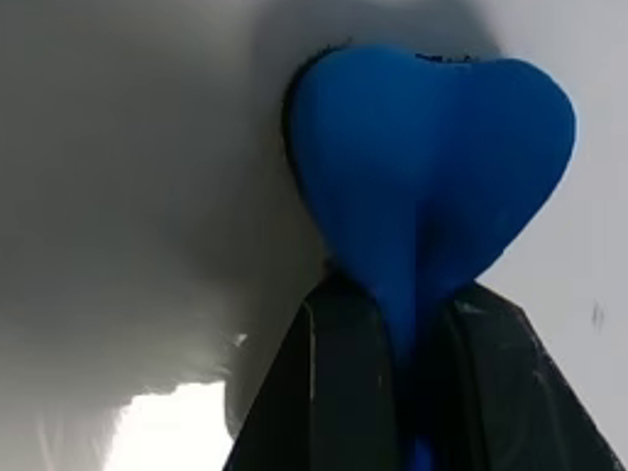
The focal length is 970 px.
In this picture, how far from the camera is the bright blue eraser near 426,172 (meters)? Just the number.

0.118

What distance is the point at 355,438 from the camera at (meters)? Just the number.

0.091

How far away from the viewer does the point at 365,25 sit (meters)? Just the number.

0.126

Depth of the point at 577,235 from the viewer (meters)? Just the number.

0.150

For the log: distance between the point at 365,25 and the bright blue eraser near 426,172 (meters)? Just the number.

0.022

quick check: the point at 294,450 or the point at 208,91 closer to cam?

point at 294,450

Let me know the depth of the point at 142,340. In meters, please. Just the number.

0.131

